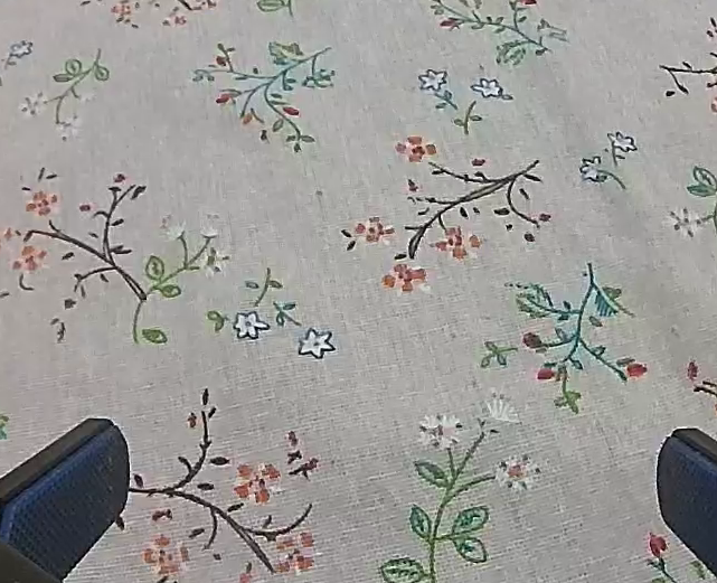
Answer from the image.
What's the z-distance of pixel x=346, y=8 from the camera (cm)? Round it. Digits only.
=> 29
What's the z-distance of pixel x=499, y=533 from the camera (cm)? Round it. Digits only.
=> 19
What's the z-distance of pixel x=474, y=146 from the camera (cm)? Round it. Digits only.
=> 25
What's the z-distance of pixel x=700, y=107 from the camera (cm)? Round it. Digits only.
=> 25
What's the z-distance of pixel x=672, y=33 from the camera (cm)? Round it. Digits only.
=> 27
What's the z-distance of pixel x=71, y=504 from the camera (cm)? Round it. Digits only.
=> 12
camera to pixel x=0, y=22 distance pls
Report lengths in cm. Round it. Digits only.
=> 30
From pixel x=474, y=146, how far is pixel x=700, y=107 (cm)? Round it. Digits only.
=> 8
